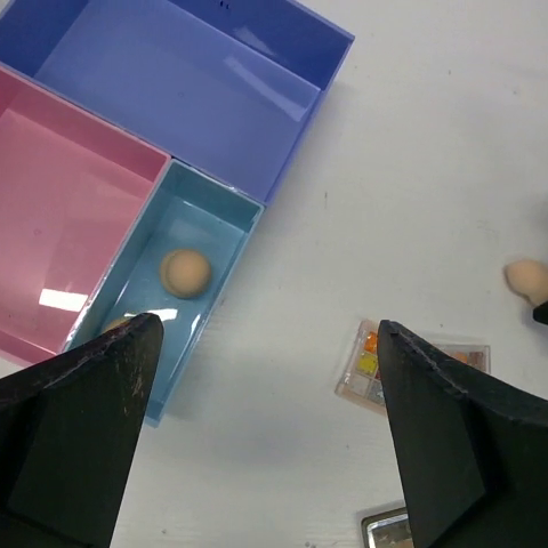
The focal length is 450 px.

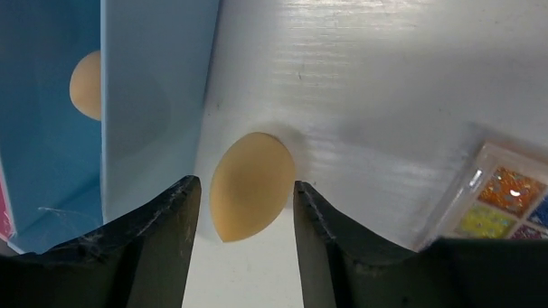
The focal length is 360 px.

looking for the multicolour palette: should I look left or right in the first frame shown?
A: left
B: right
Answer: B: right
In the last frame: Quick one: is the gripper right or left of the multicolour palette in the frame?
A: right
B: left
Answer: B: left
